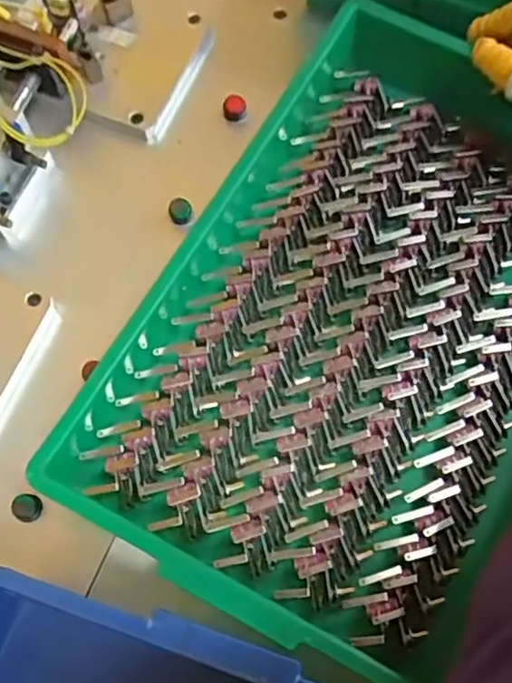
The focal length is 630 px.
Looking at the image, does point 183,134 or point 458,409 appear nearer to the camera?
point 458,409

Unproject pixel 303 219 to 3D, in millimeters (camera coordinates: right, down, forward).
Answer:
(34, -80, 468)

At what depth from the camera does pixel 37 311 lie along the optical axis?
45.8 cm

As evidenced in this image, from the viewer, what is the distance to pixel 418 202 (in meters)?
0.464

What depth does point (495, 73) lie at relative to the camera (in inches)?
17.94

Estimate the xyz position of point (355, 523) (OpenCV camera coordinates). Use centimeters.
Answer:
(6.3, 11.4, 37.4)

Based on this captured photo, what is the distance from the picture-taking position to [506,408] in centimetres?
40.1

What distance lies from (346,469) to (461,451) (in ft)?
0.243

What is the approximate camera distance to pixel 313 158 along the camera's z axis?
48.6 centimetres

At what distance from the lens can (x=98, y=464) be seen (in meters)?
0.402

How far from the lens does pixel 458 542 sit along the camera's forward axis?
36.3 centimetres

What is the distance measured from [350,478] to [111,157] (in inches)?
12.31

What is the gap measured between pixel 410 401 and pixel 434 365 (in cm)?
3.2

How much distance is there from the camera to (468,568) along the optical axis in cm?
35.8

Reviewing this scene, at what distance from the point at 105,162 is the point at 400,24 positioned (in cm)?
23.7

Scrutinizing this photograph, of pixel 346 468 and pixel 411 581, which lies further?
pixel 346 468

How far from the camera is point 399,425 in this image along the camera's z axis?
0.397 metres

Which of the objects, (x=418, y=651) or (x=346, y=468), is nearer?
(x=418, y=651)

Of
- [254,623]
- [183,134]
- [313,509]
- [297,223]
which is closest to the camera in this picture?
[254,623]

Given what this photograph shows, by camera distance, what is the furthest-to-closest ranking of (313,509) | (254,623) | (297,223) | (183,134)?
(183,134) > (297,223) > (313,509) > (254,623)

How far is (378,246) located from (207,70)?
8.36 inches

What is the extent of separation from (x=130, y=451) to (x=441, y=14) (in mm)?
380

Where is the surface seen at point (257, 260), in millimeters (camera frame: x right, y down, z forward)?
(2, -51, 454)
